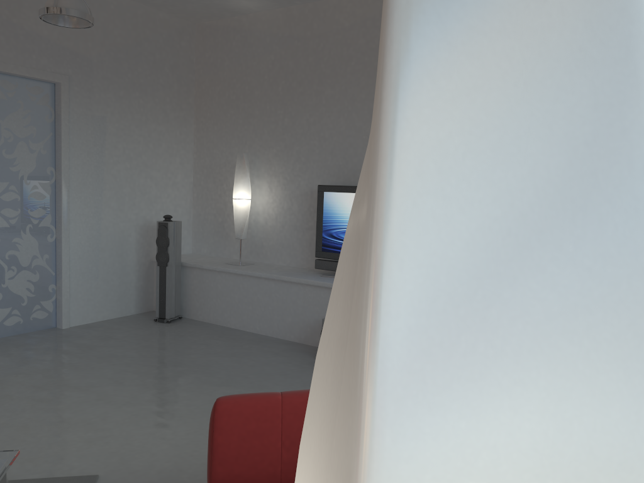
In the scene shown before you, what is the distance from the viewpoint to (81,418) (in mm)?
3571

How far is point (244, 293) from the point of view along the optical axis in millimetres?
5884

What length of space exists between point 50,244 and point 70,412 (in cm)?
252

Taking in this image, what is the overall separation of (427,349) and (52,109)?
609cm

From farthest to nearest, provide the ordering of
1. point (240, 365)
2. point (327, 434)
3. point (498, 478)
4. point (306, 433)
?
point (240, 365), point (306, 433), point (327, 434), point (498, 478)

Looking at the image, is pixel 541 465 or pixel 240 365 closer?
pixel 541 465

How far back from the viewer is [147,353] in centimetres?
499

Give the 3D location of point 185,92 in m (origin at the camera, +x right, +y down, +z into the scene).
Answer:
(-1.67, -1.83, 6.84)

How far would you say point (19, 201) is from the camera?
5.35 m

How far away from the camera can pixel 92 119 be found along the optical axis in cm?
582

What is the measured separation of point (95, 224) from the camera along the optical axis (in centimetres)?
595

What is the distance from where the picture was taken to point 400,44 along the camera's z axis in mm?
299

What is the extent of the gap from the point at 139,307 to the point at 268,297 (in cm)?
179

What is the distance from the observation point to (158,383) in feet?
13.9

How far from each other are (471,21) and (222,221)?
666cm

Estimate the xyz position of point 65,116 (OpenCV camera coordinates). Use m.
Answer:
(-2.55, -1.24, 5.55)

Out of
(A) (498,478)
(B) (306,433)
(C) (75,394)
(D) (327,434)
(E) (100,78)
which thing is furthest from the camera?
(E) (100,78)

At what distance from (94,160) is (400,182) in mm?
6153

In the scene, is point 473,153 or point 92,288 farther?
point 92,288

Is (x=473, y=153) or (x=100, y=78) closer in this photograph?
(x=473, y=153)

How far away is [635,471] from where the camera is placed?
0.95ft

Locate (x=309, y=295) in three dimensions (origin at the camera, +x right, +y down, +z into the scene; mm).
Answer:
(-119, 529, 5426)

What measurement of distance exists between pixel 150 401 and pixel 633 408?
13.1 feet
